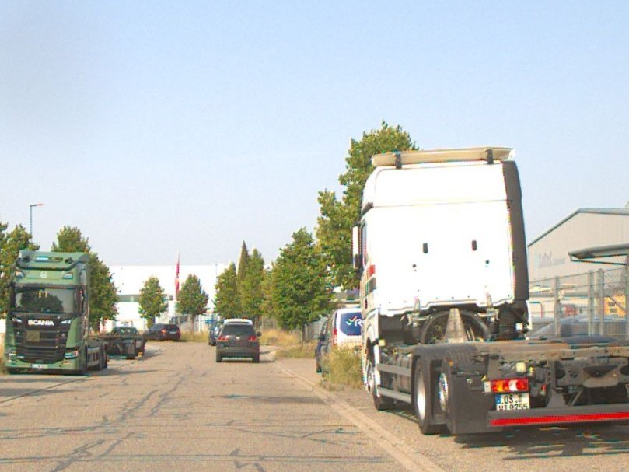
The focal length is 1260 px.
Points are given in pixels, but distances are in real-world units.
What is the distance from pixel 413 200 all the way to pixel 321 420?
374 centimetres

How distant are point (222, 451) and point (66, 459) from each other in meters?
1.77

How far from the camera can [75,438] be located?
1565 cm

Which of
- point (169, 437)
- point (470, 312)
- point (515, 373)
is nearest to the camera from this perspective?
point (515, 373)

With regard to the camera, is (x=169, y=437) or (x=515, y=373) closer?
(x=515, y=373)

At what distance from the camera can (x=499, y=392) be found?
12.7 metres

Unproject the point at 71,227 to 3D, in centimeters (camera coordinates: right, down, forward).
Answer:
(-1248, -41, 6388)

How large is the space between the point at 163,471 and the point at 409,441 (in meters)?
3.94

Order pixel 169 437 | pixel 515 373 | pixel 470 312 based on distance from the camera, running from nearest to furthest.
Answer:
1. pixel 515 373
2. pixel 169 437
3. pixel 470 312

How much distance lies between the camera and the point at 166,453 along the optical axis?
44.8 feet

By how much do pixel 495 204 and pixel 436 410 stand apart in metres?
5.62

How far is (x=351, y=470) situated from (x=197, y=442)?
3211 mm

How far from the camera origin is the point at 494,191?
792 inches

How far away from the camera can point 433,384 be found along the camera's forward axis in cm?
1532

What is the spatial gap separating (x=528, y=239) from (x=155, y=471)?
9734 mm

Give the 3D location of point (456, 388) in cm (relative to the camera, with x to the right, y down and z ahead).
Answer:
(158, 161, 1396)

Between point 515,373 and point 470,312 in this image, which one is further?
point 470,312

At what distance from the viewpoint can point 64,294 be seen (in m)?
39.7

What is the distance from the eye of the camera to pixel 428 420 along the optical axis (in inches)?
617

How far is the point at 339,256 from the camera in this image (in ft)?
92.0

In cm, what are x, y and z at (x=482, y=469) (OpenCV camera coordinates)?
(163, 216, 1223)

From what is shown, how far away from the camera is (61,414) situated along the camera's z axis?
20532mm
